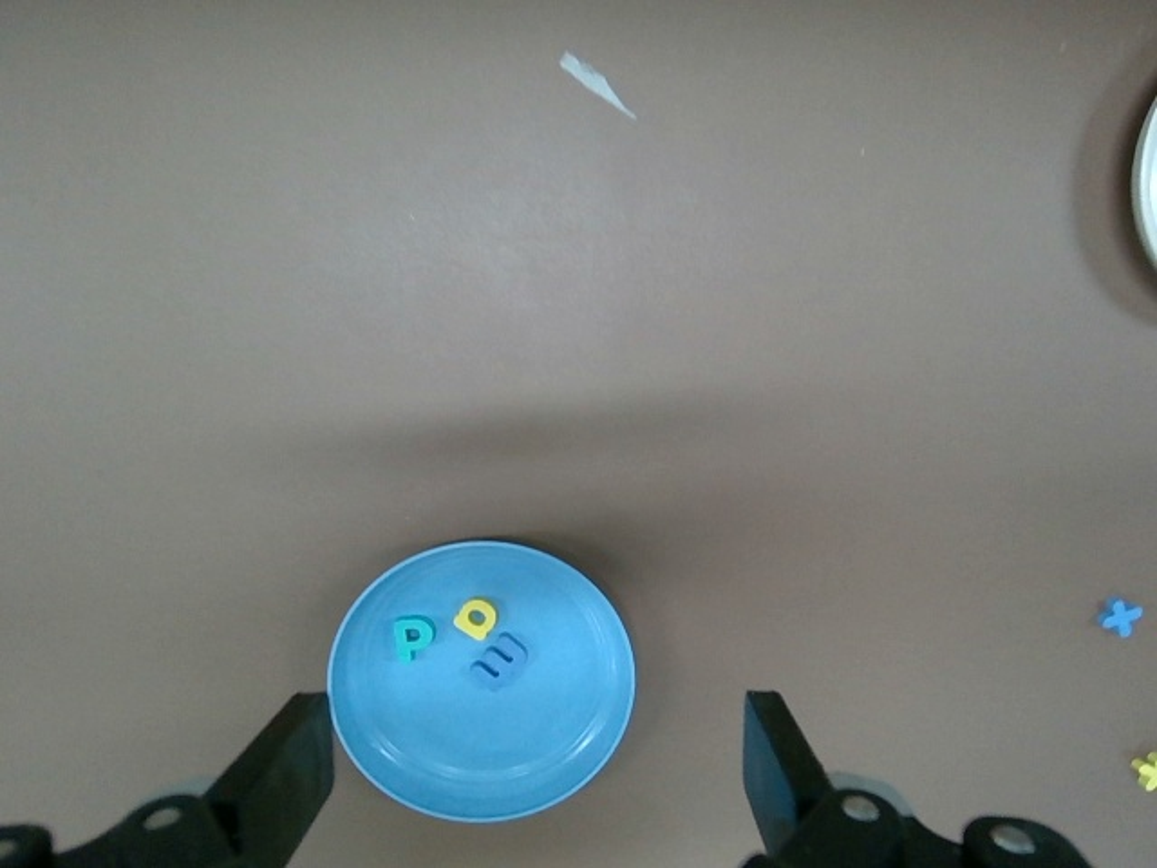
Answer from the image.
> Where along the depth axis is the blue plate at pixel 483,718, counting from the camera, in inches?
Approximately 18.7 inches.
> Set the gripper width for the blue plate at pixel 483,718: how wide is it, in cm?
Approximately 19.6 centimetres.
